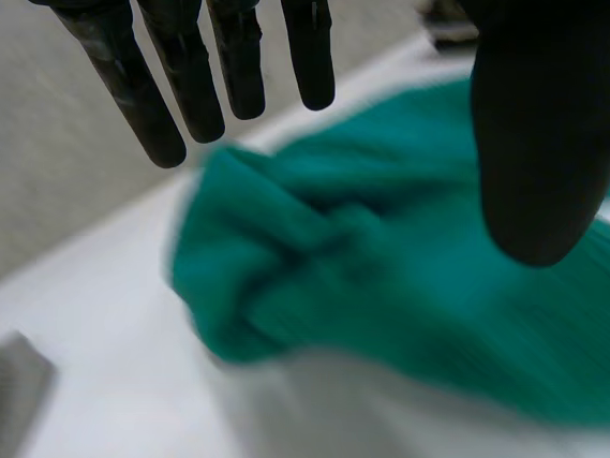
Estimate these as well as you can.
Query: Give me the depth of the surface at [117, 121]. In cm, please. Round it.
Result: 66
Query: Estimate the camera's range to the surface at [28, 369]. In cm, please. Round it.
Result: 31
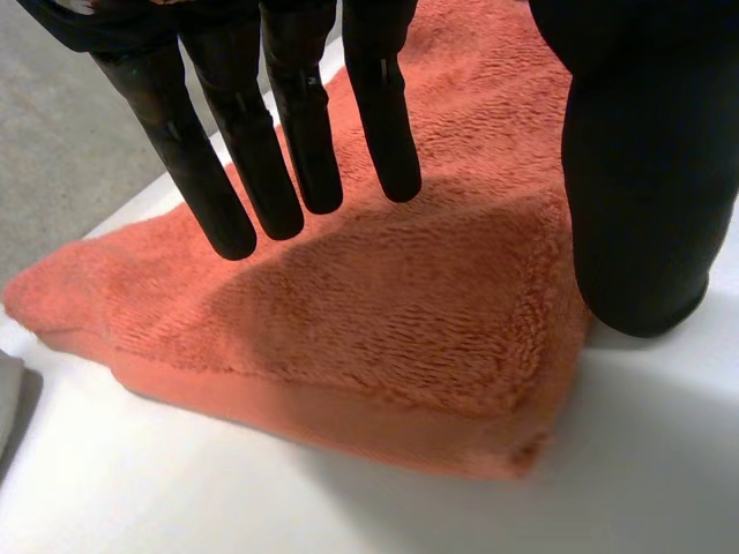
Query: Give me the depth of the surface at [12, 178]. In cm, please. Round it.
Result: 52
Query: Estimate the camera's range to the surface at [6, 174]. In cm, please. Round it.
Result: 51
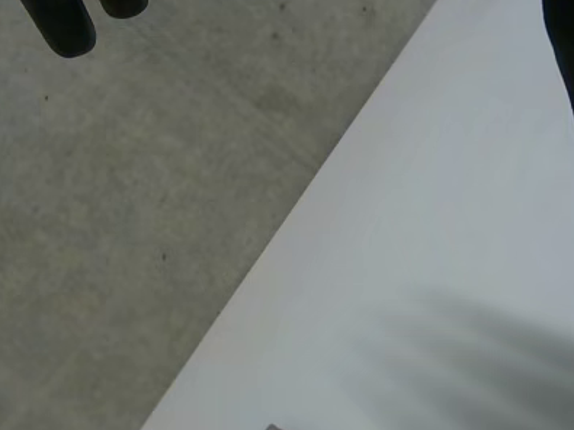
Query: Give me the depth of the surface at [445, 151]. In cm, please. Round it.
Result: 50
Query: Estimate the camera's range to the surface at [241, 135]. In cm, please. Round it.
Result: 72
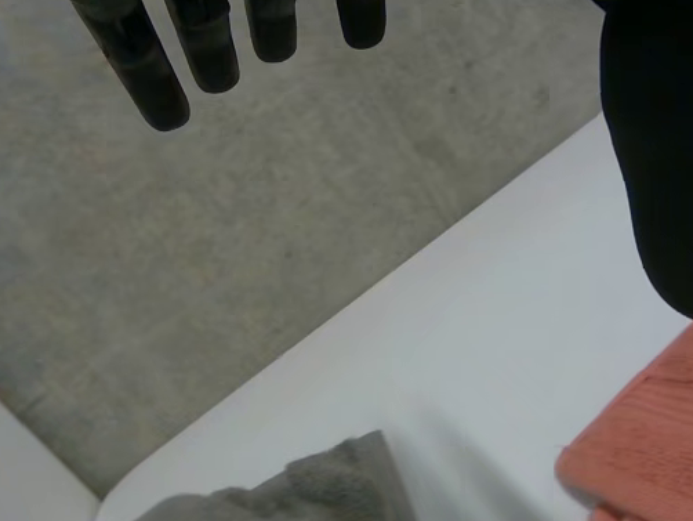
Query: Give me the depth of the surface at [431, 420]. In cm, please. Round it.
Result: 38
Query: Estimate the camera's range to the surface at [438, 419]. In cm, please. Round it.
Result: 37
